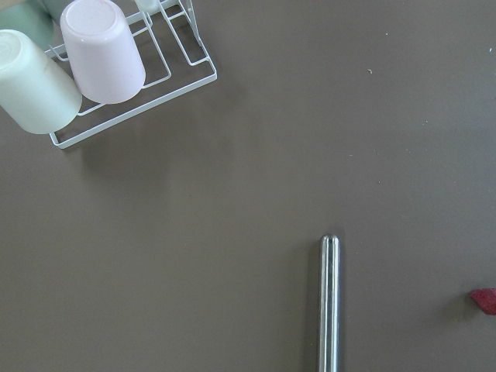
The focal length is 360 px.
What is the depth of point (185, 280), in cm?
43.6
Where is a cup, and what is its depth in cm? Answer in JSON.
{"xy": [105, 62], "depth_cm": 34.6}
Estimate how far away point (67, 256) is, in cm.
44.0
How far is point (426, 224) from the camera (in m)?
0.453
